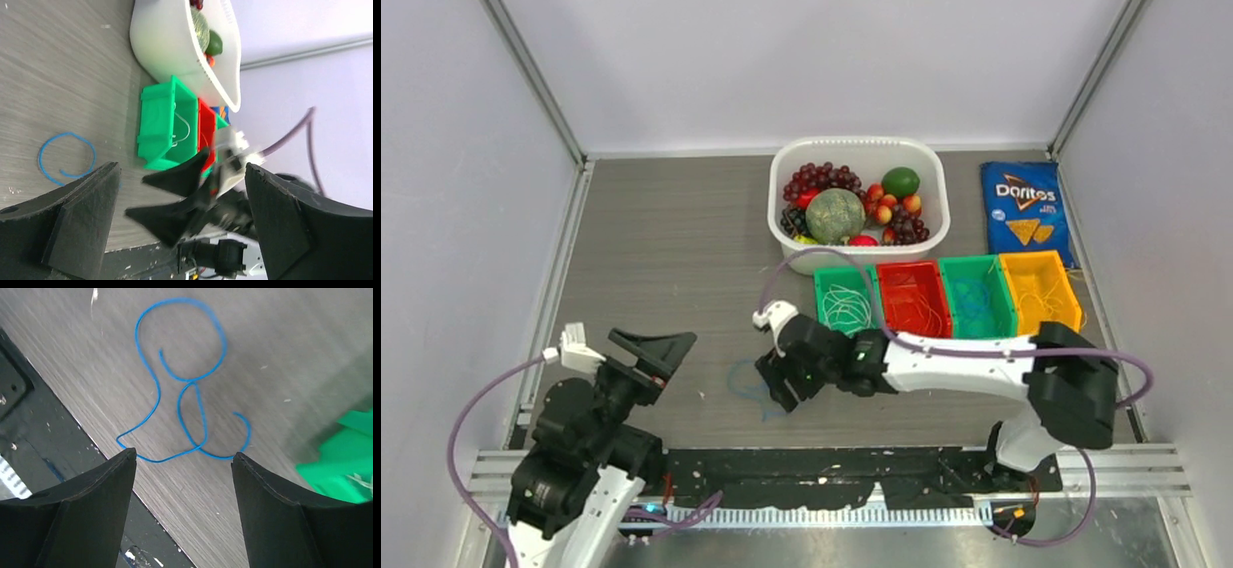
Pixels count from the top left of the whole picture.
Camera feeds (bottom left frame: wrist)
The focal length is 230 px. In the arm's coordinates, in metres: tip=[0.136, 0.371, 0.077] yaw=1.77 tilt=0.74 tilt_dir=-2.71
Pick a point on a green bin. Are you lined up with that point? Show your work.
Green bin: pixel (338, 469)
Where the gripper would land if it went straight down: (198, 436)
Offset right in the image: about 0.098 m
Offset up in the image: about -0.006 m
Image right, in the arm's axes = (cos(yaw), sin(yaw)) = (cos(1.77), sin(1.77)) = (-0.198, 0.980)
Image up, in the arm's axes = (-sin(yaw), cos(yaw)) = (-0.980, -0.198)
Move = offset right * image right + offset up * image up = 0.098 * (-0.198, 0.980) + (-0.006) * (-0.980, -0.198) = (-0.014, 0.097) m
Goal = tip + move = (0.136, 0.371) + (-0.014, 0.097) = (0.122, 0.468) m
Distance to move = sqrt((-0.014)^2 + 0.097^2) = 0.098 m
Lined up (within 0.02 m)? 0.098 >= 0.02, so no
